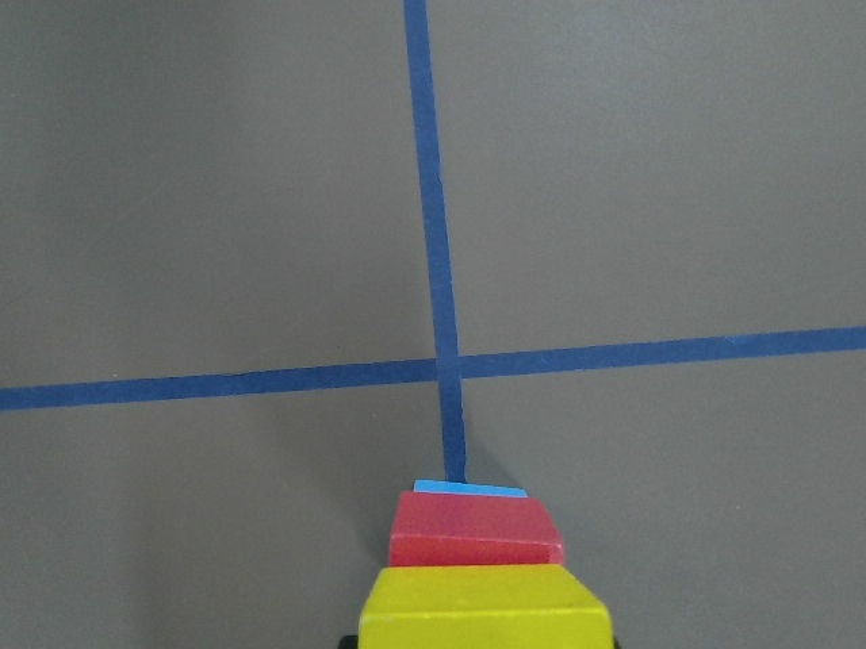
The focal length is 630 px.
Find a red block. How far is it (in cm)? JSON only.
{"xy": [440, 527], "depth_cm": 19.5}
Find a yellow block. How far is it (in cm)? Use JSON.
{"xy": [449, 607], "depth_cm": 14.9}
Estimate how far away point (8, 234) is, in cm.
28.2
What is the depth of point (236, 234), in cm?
27.9
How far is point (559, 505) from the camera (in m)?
0.28
